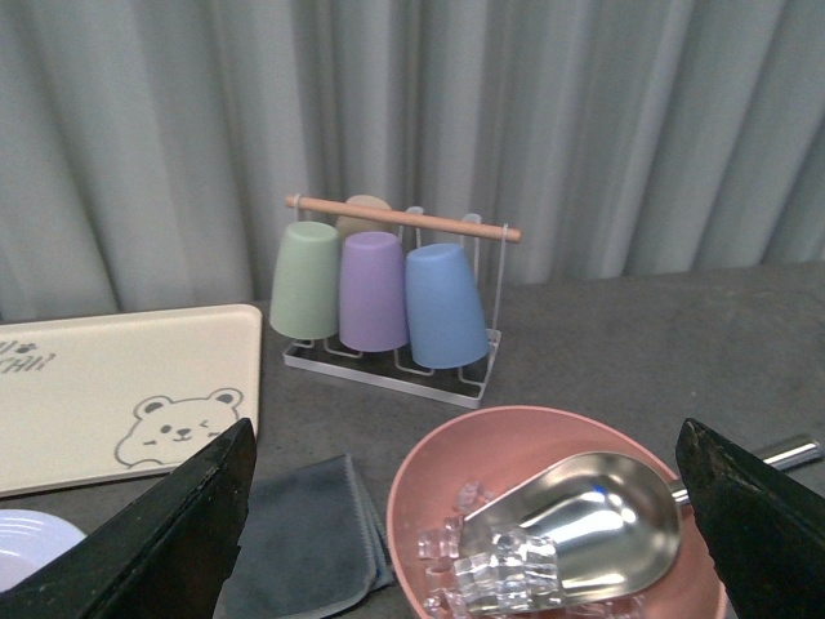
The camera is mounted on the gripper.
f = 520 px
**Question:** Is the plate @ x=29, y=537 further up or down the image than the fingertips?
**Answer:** Down.

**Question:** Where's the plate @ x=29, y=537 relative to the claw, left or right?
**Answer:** Left.

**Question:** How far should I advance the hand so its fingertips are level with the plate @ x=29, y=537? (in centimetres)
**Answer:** Around 16.3 centimetres.

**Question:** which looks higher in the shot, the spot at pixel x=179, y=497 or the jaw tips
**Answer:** The jaw tips.

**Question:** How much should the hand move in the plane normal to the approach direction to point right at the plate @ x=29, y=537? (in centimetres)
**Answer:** Left: 28.9 centimetres / down: 25.7 centimetres.

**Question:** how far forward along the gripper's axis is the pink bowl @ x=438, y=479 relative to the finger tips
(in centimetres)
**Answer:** Around 19.6 centimetres.

